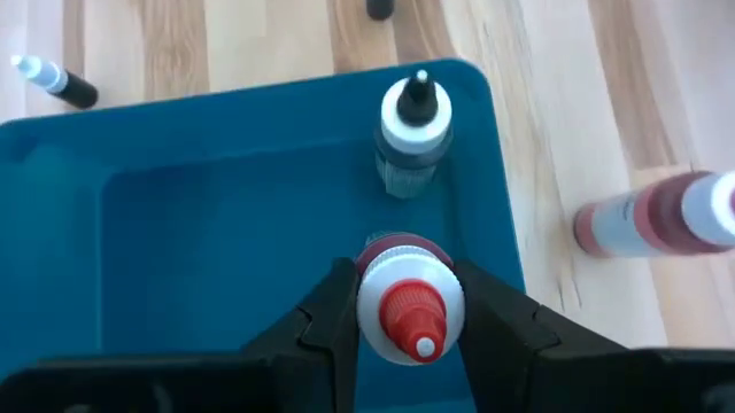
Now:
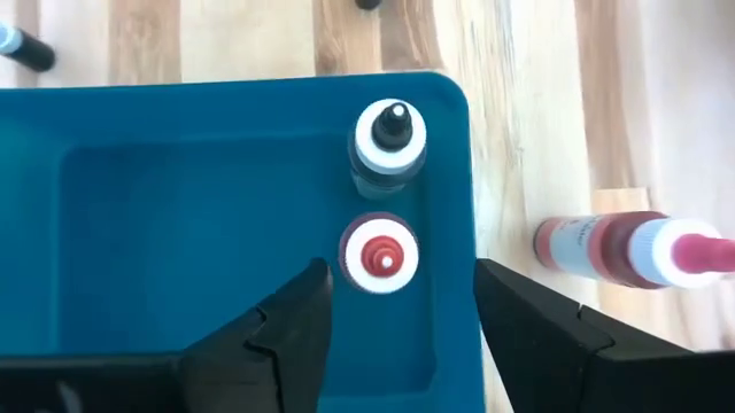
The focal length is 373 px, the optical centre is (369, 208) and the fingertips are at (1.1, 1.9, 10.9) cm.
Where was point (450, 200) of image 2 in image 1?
[481, 185]
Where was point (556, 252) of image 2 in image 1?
[599, 235]
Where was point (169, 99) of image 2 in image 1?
[201, 110]
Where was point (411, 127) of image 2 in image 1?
[436, 98]
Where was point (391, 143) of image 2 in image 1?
[417, 116]
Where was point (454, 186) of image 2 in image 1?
[484, 170]
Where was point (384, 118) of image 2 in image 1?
[408, 87]
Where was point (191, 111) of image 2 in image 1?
[220, 123]
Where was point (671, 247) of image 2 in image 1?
[728, 202]
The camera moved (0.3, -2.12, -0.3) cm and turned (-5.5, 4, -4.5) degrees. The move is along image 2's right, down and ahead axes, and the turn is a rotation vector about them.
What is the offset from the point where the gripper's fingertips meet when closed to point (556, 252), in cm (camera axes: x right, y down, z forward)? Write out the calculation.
Match in image 1: (599, 235)
Lens distortion: small
Corrected for the turn = (599, 235) rotated by (5.5, -4, 4.5) degrees = (562, 215)
Parallax in y = 215 - 252 = -37 px
Pixels from centre = 215 - 208 = 7 px
Depth = (focal length · move down - pixels from centre · move ahead) / parallax = (373 · (-2.12) - 7 · (-0.3)) / (-37) = (-790.76 - (-2.1)) / (-37) = -788.66 / (-37) = 21.3 cm
Right of the camera = (x - centre x) · depth / focal length = (556 - 369) · 21.3 / 373 = 10.7 cm
Down from the camera = (y - centre y) · depth / focal length = (252 - 208) · 21.3 / 373 = 2.5 cm
Offset = (right, down, depth) - fingertips = (10.7, 2.5, 21.3) - (1.1, 1.9, 10.9) = (9.6, 0.6, 10.4) cm
Would the fingertips close on that exact spot? no
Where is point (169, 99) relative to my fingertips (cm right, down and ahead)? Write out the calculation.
Match in image 1: (201, 110)
Lens distortion: small
Corrected for the turn = (201, 110) rotated by (5.5, -4, 4.5) degrees = (173, 51)
Parallax in y = 51 - 99 = -48 px
Pixels from centre = 51 - 208 = -157 px
Depth = (focal length · move down - pixels from centre · move ahead) / parallax = (373 · (-2.12) - (-157) · (-0.3)) / (-48) = (-790.76 - 47.1) / (-48) = -837.86 / (-48) = 17.5 cm
Right of the camera = (x - centre x) · depth / focal length = (169 - 369) · 17.5 / 373 = -9.4 cm
Down from the camera = (y - centre y) · depth / focal length = (99 - 208) · 17.5 / 373 = -5.1 cm
Offset = (right, down, depth) - fingertips = (-9.4, -5.1, 17.5) - (1.1, 1.9, 10.9) = (-10.5, -7.0, 6.6) cm
Would the fingertips close on that exact spot? no
